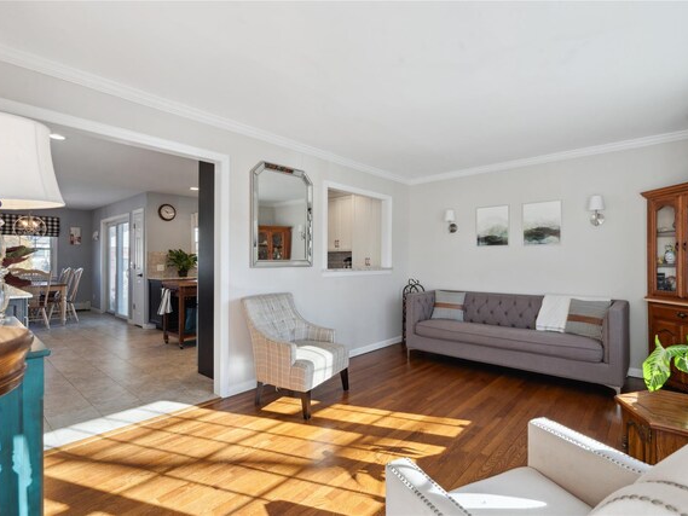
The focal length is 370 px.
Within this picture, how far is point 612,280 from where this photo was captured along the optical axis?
155 inches

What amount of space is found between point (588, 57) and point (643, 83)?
0.72 m

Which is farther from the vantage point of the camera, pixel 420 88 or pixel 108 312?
pixel 108 312

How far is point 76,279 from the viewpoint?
24.4 feet

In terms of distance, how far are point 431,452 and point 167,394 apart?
7.82ft

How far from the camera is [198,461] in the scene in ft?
7.54

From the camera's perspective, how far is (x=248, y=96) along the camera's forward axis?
2.86 metres

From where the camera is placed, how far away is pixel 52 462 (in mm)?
2285

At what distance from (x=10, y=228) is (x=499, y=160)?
9.47m

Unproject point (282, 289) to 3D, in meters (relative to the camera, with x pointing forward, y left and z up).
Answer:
(3.86, 0.63, -0.33)

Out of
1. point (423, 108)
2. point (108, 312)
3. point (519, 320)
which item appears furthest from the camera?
point (108, 312)

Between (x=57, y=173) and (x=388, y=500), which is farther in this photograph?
(x=57, y=173)

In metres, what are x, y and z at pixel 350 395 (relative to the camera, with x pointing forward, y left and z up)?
(3.37, -0.06, -1.25)

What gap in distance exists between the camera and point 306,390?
2891 millimetres

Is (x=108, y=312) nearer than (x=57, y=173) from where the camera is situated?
No

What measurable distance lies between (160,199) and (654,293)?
739cm

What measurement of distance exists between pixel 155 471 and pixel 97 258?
27.6 ft

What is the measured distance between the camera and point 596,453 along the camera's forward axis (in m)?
1.22

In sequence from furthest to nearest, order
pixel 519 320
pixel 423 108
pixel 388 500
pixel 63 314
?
pixel 63 314, pixel 519 320, pixel 423 108, pixel 388 500

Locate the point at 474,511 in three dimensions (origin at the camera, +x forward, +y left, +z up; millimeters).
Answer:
(1152, -410, -795)

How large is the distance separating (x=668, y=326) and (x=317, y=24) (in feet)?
12.5

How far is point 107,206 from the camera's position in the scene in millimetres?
8469

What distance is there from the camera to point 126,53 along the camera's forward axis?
2.30m
